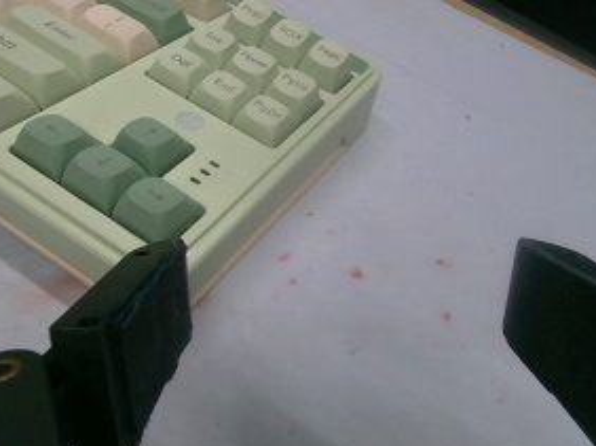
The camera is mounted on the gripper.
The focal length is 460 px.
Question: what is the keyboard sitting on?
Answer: a whitish table surface

Question: Would the arrow keys near (110, 163) go between two walls 4 centimeters apart? Answer yes or no.
Answer: yes

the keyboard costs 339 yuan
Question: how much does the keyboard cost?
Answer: 339 yuan

Question: I want to know how far the arrow keys near (110, 163) is from the camera. A rough figure will do.
Answer: The arrow keys near (110, 163) sit about 13 centimeters away.

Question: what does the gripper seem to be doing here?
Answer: it seems to be held open over the table near the keyboard, with nothing between its fingers.

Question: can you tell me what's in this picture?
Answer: a pale green keyboard with green and pink keys sits on a whitish surface with small reddish marks, with two black gripper fingers in the foreground.

